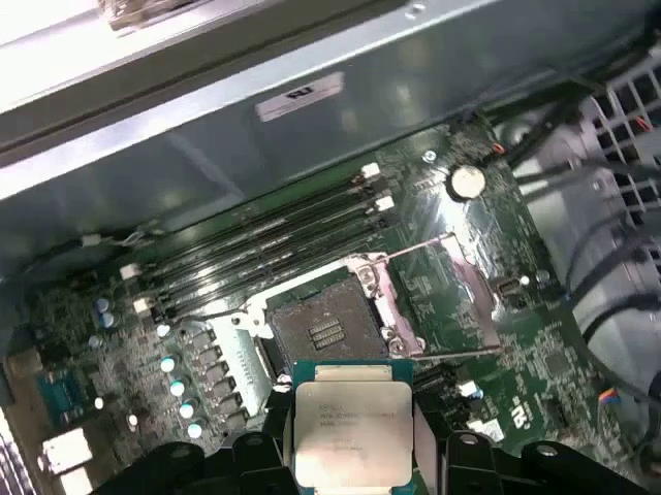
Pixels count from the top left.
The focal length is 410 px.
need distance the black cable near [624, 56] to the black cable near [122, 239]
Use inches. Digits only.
11.9

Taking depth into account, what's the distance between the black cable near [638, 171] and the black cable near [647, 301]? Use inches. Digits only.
3.3

